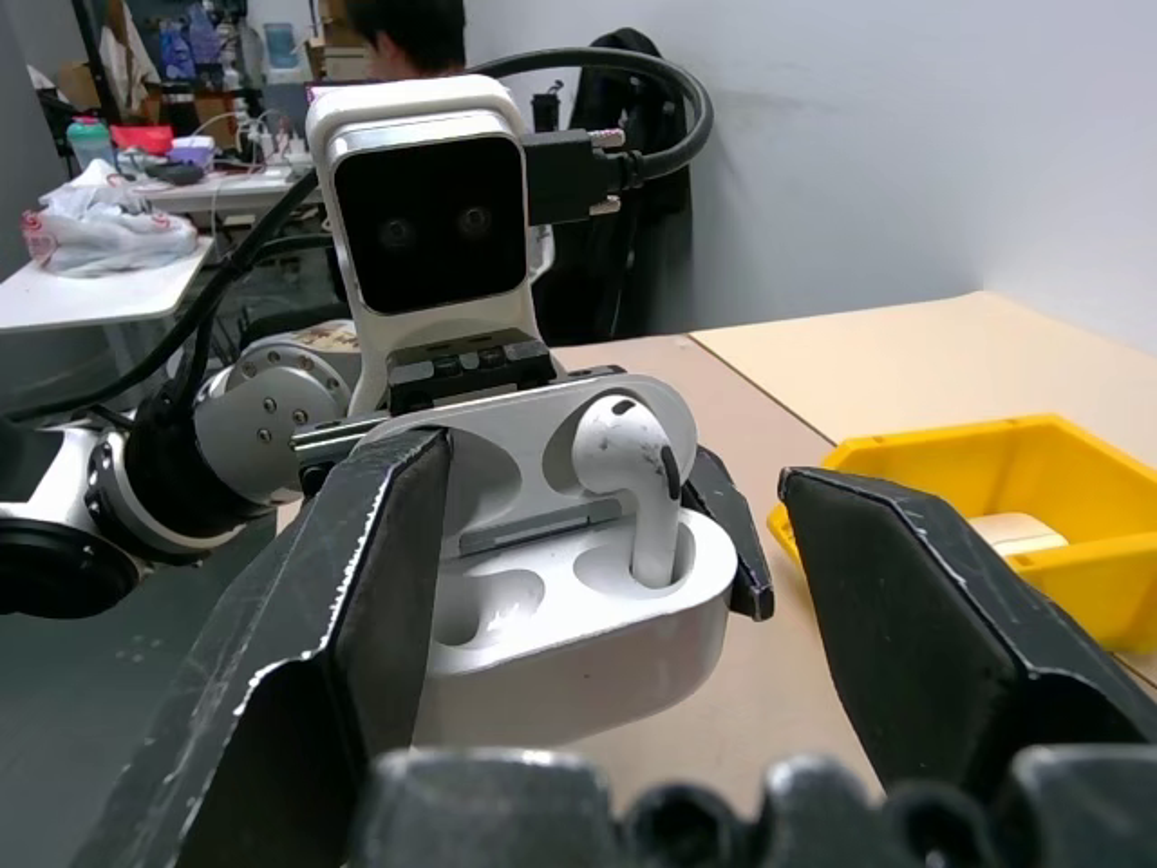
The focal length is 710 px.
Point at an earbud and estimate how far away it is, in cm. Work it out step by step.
Pixel: (620, 452)
Edge pixels: (593, 404), (674, 548)
Span in pixels = √((674 - 593)² + (548 - 404)²) = 165 px
Real span ≈ 2.7 cm
Distance from the camera = focal length × real span / span in pixels = 710 × 2.7 / 165 = 11.6 cm
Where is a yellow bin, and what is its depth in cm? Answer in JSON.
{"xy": [1042, 469], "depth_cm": 39.9}
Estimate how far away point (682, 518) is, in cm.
12.3
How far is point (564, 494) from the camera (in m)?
0.122
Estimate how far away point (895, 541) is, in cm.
7.3
